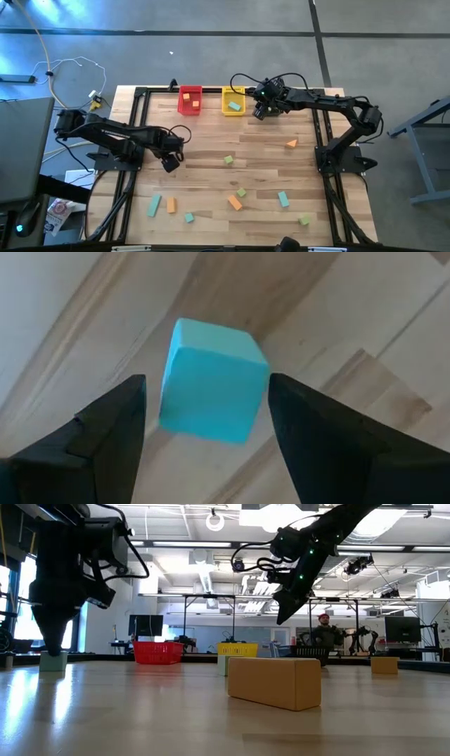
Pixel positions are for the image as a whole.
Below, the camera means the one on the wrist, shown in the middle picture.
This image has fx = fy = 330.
Operator: Tell me the gap between the fingertips and the teal cube at (212, 382).
Robot: 0.012 m
